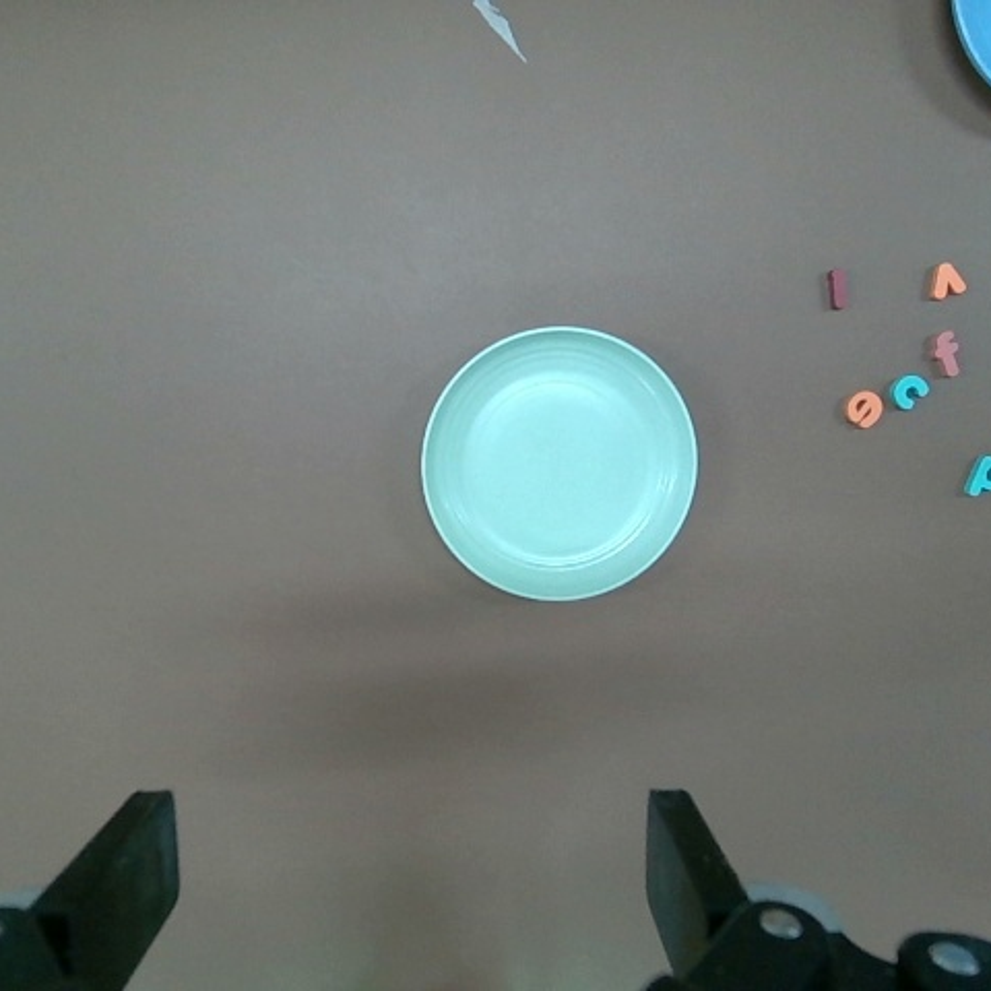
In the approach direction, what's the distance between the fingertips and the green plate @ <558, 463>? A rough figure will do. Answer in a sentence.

Measured along the approach axis, the fingertips are short of the green plate @ <558, 463> by 43 cm.

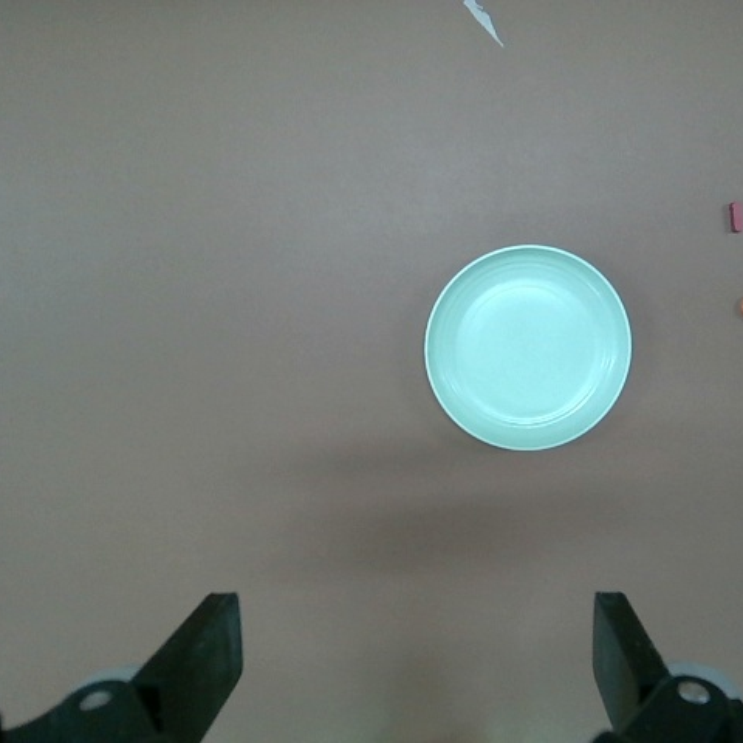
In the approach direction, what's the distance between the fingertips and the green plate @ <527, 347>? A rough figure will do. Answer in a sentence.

Measured along the approach axis, the fingertips are short of the green plate @ <527, 347> by 43 cm.

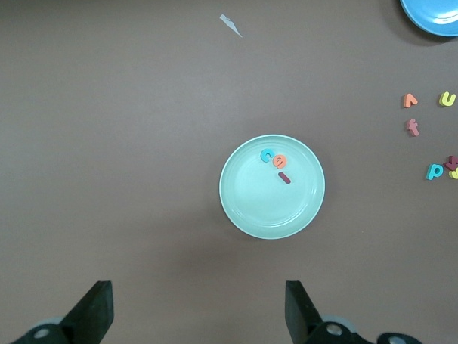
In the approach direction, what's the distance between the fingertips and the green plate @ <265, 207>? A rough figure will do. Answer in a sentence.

Measured along the approach axis, the fingertips are short of the green plate @ <265, 207> by 40 cm.

